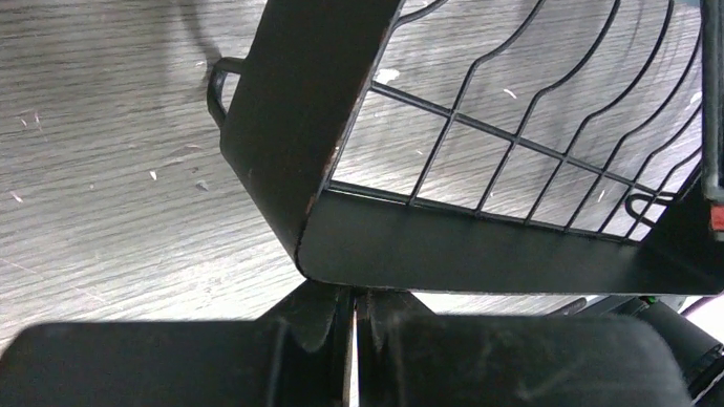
The lateral shift required before the jaws line up with the dish rack at column 384, row 226 is 1.1 centimeters right.
From where the picture was taken, the dish rack at column 384, row 226 is about 15.4 centimeters away.
